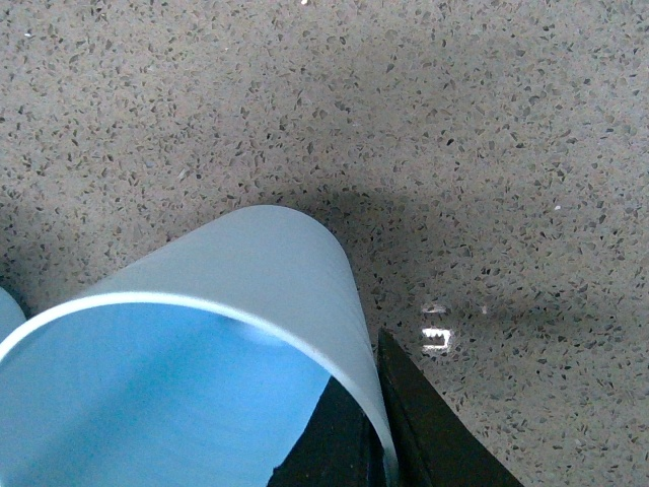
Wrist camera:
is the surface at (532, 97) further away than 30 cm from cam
no
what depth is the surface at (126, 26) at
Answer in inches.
I'd estimate 6.1 in.
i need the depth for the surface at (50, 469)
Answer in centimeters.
Estimated at 8.3 cm.
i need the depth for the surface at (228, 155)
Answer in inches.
Close to 6.1 in.
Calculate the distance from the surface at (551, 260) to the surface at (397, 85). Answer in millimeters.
roughly 85 mm
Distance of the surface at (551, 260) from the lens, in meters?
The camera is 0.147 m from the surface at (551, 260).
